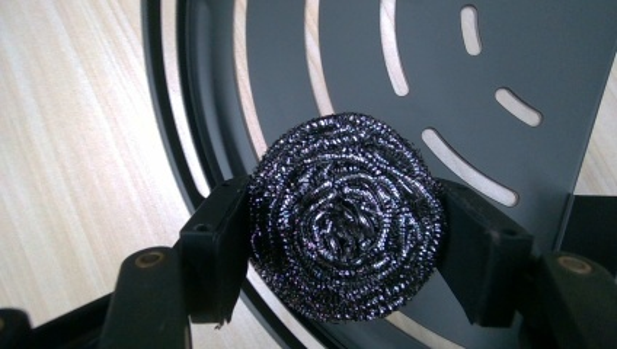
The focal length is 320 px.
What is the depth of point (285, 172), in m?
0.075
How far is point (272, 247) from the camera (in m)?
0.074
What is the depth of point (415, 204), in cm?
7.2
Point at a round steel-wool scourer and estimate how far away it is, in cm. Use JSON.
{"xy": [348, 223], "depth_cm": 7.0}
